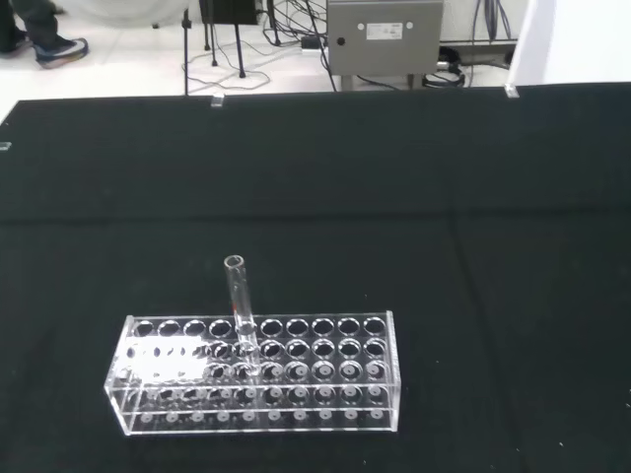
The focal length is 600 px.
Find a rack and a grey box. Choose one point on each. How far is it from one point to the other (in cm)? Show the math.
Rack: pixel (259, 373), depth ≈ 55.3 cm
Grey box: pixel (385, 36), depth ≈ 221.0 cm
Offset in the image plane ≈ 91.1 cm
Depth offset = 221.0 - 55.3 = 165.7 cm
Total distance = √(offset in the image plane² + depth offset²) = √(91.1² + 165.7²) = 189.1 cm
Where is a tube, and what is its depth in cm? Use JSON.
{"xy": [239, 302], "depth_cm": 52.6}
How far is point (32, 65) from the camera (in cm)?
292.2
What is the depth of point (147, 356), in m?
0.57
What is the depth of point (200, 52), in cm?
295.1
